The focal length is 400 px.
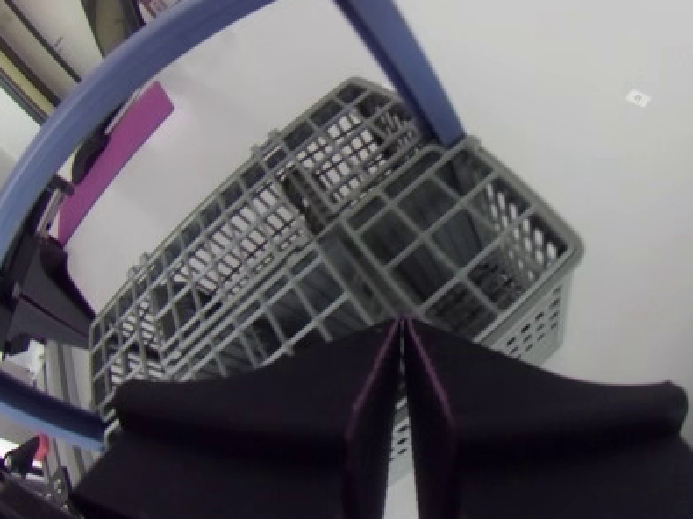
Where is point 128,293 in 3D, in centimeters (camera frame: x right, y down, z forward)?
(-11.1, 1.9, 18.1)

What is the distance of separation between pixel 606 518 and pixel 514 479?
0.012 meters

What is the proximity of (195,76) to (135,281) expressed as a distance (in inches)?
23.30

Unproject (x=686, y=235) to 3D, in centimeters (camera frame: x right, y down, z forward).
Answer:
(20.7, -0.9, 17.9)

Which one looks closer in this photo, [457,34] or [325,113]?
[325,113]

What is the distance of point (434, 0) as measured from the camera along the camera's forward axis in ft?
1.352

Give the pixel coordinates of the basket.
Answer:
(386, 251)

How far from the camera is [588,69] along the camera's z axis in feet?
0.868

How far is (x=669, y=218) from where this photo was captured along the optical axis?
19.0 cm

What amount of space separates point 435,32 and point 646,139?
0.260 metres

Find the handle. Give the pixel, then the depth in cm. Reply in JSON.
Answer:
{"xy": [127, 65], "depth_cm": 8.4}

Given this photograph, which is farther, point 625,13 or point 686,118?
point 625,13

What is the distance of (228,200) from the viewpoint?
183mm

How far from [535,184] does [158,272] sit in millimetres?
238

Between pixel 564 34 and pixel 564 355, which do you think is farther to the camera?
pixel 564 34

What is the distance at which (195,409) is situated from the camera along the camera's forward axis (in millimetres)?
45

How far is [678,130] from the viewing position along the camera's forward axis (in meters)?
0.205

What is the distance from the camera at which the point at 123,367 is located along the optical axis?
0.534 feet

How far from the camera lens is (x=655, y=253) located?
0.615ft
